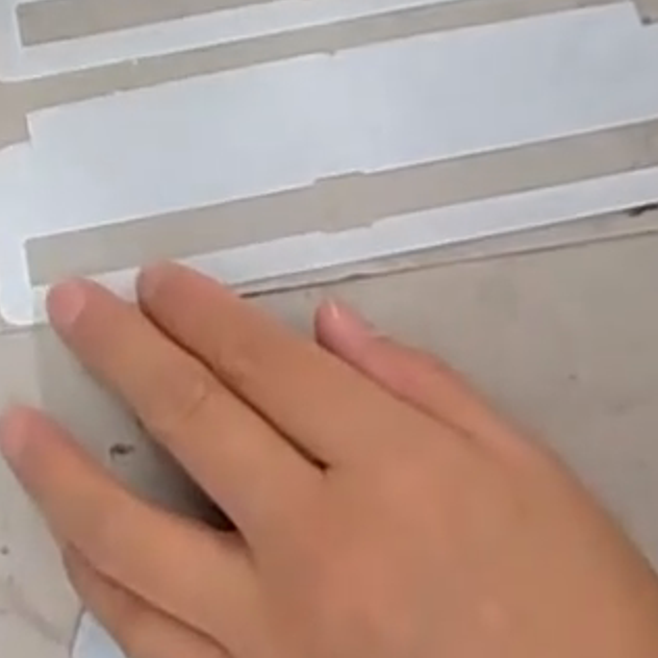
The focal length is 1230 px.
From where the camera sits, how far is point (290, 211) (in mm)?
291

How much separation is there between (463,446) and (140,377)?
6.8cm

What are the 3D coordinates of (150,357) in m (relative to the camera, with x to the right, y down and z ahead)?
(-0.038, 0.006, 0.259)

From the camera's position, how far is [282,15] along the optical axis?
0.299 meters

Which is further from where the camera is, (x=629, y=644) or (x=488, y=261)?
(x=488, y=261)

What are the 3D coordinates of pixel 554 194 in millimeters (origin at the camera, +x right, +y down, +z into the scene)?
(53, -32, 295)

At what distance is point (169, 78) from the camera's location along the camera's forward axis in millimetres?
295

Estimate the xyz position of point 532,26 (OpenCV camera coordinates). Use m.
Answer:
(0.050, -0.074, 0.303)

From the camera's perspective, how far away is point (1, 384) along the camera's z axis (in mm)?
282

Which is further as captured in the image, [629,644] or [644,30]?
[644,30]

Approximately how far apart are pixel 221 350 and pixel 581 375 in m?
0.087

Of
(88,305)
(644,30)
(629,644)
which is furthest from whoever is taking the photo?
(644,30)

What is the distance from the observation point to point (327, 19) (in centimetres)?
29.9

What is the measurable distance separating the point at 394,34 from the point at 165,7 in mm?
57

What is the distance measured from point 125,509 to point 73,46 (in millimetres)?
117

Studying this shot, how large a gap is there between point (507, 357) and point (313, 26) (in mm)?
93

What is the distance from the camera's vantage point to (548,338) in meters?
0.291

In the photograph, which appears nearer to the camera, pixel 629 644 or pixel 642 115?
pixel 629 644

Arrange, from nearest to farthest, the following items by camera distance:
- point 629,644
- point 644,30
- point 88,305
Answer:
point 629,644, point 88,305, point 644,30

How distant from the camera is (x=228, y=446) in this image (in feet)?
0.812

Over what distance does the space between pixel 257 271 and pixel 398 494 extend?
0.074m

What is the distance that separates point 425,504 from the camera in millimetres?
236

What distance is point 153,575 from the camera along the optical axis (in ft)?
0.802
